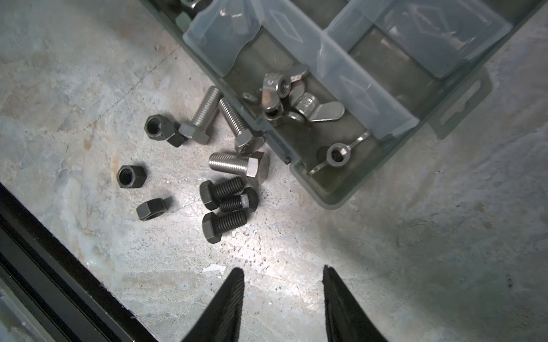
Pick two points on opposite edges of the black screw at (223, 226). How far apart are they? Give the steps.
True size ≈ 3.2 cm
Edges: (202, 228), (243, 225)
Size in pixels = √((243 - 202)² + (228 - 225)²) = 41 px
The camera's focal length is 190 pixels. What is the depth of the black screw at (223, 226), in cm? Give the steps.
Depth = focal length × true size / size in pixels = 190 × 3.2 / 41 = 14.8 cm
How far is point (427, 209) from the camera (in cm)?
15.1
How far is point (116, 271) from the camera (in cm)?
19.0
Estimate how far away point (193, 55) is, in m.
0.136
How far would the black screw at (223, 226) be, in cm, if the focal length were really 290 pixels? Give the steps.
Depth = focal length × true size / size in pixels = 290 × 3.2 / 41 = 22.6 cm
